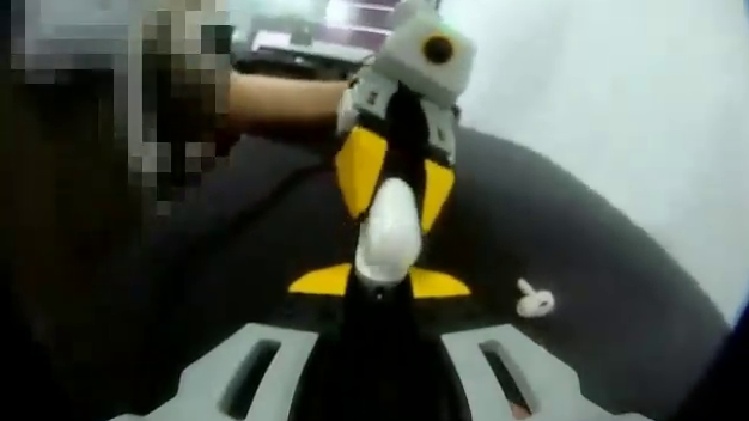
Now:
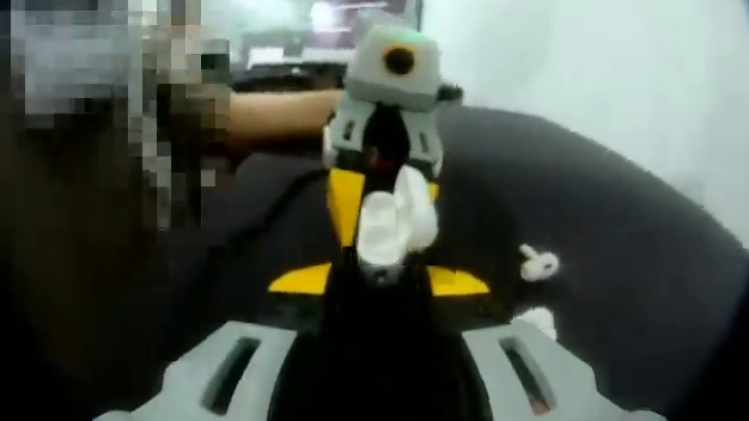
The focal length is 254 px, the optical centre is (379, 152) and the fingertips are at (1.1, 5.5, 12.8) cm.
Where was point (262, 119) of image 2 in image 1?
[264, 100]
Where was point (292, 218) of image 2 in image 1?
[287, 215]
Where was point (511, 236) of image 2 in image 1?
[510, 271]
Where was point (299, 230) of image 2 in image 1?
[292, 227]
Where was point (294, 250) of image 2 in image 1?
[289, 252]
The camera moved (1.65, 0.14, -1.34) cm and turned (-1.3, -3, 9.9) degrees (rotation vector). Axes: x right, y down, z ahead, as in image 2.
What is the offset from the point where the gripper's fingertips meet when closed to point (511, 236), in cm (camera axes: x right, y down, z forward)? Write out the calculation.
In image 1: (510, 271)
Lens distortion: too large to triangulate
Depth ≈ 15.4 cm
Right of the camera ≈ 9.3 cm
Down from the camera ≈ 5.9 cm
Offset = (right, down, depth) − fingertips = (9.3, 5.9, 15.4) − (1.1, 5.5, 12.8) = (8.2, 0.4, 2.6) cm
Would closing now pinch that exact spot? no
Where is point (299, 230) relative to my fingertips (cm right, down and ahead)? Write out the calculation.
In image 1: (292, 227)
Lens distortion: small
With the camera's turn undone = (292, 227) rotated by (1.3, 3, -9.9) degrees = (320, 232)
Parallax in x = 320 − 299 = 21 px
Pixels from centre = 320 − 379 = -59 px
Depth = (focal length × move right − pixels from centre × move ahead) / parallax = (254 × 1.65 − (-59) × (-1.34)) / 21 = (419.1 − 79.06) / 21 = 340.04 / 21 = 16.2 cm
Right of the camera ≈ -5.5 cm
Down from the camera ≈ 5.3 cm
Offset = (right, down, depth) − fingertips = (-5.5, 5.3, 16.2) − (1.1, 5.5, 12.8) = (-6.6, -0.2, 3.4) cm
Would closing now pinch that exact spot? no
